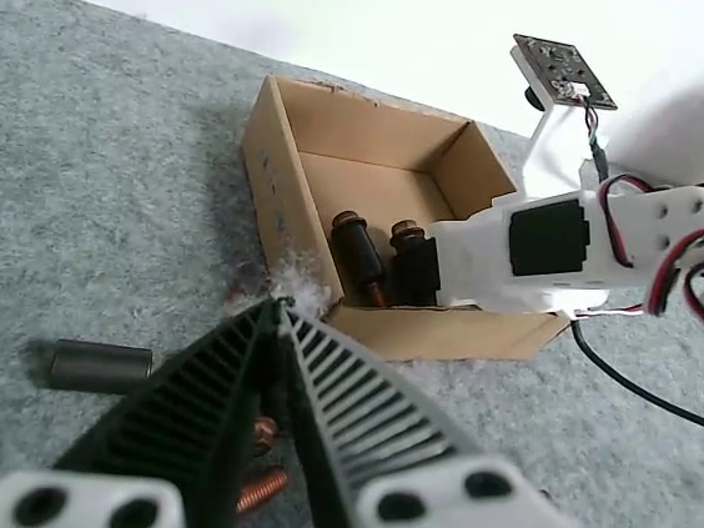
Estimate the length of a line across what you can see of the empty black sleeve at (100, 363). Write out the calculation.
Real span ≈ 1.7 cm
Endpoints: (97, 392), (103, 344)
Span in pixels = √((103 - 97)² + (392 - 344)²) = 48 px
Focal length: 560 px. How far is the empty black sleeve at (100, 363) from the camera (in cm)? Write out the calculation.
Distance from the camera = focal length · real span / span in pixels = 560 · 1.7 / 48 = 19.8 cm
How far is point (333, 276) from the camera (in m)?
0.232
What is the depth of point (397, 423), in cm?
8.7
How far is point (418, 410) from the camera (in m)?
0.089
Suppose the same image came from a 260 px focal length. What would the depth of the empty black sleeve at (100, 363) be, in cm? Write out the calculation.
Distance from the camera = focal length · real span / span in pixels = 260 · 1.7 / 48 = 9.2 cm
